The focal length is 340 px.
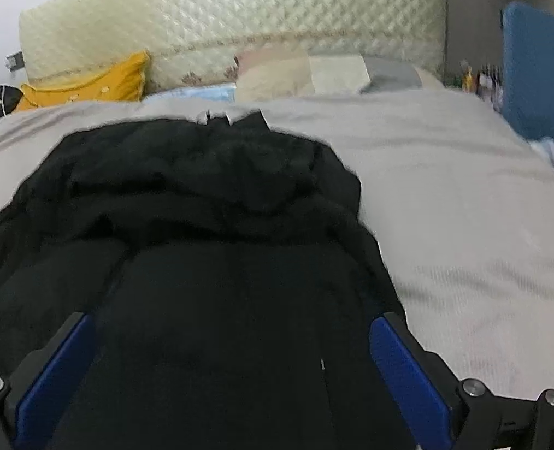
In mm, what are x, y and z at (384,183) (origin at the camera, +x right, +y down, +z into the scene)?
(169, -64, 506)

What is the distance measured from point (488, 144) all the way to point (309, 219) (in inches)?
19.75

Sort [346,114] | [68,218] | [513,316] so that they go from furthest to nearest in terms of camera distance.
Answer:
[346,114] → [68,218] → [513,316]

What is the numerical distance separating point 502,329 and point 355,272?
16.8cm

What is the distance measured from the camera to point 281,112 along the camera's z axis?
2.427 feet

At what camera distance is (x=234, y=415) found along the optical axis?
0.198m

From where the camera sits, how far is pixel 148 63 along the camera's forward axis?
111.0cm

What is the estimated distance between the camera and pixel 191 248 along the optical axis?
32.6 cm

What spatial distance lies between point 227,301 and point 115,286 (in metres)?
0.111

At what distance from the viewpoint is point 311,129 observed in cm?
66.4

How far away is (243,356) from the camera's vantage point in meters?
0.237

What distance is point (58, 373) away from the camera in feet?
0.240

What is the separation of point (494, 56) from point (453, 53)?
21.6 cm

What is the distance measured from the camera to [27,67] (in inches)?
42.18

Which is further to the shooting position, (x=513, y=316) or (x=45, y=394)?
(x=513, y=316)

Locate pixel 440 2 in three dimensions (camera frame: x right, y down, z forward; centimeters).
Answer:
(64.2, -81.0, 93.7)

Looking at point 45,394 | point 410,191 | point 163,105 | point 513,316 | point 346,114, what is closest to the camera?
point 45,394

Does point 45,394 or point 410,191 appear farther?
point 410,191

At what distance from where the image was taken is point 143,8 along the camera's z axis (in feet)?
3.239

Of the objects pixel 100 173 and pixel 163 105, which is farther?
pixel 163 105

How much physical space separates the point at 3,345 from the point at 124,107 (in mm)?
827

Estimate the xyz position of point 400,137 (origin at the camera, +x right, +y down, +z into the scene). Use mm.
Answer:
(245, -168, 610)

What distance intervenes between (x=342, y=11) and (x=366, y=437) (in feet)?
3.958
